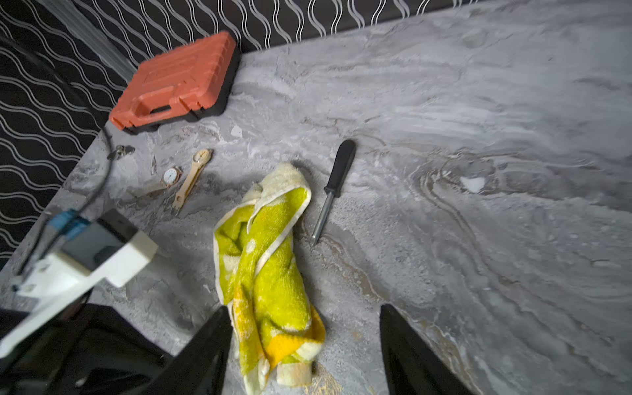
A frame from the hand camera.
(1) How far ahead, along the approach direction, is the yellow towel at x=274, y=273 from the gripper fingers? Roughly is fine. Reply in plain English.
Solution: Moving straight along its axis, the tool tip reaches the level of the yellow towel at x=274, y=273 after 11 centimeters.
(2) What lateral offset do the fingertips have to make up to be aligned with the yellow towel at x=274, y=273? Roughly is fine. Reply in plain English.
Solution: In the left-right direction, the yellow towel at x=274, y=273 is displaced from the claw by 3 centimeters to the left.
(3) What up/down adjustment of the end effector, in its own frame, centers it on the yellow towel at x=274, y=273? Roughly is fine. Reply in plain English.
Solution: The up/down offset of the yellow towel at x=274, y=273 from the tool axis, in the gripper's own frame, is 8 centimeters down.
